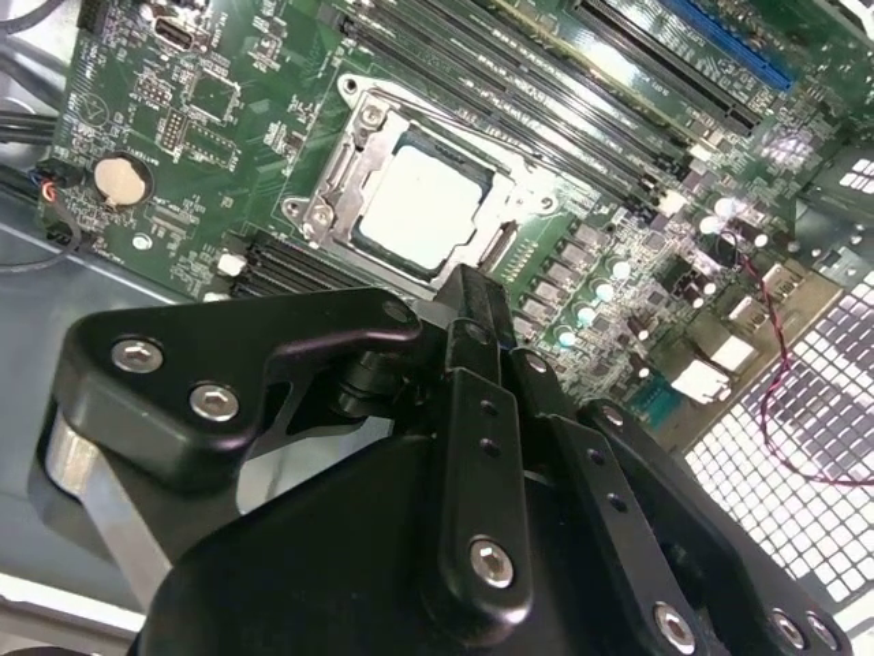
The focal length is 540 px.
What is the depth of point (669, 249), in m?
0.249
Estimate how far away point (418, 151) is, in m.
0.218
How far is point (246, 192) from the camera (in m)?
0.231
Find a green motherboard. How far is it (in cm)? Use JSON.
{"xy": [575, 149], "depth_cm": 22.5}
